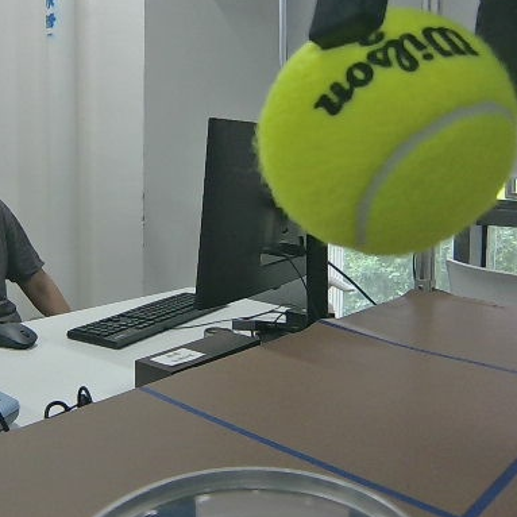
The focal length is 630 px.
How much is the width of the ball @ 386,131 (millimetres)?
About 67 millimetres across.

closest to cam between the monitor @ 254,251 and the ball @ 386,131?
Closer: the ball

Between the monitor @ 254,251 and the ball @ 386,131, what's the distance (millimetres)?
About 1004 millimetres, straight-line.

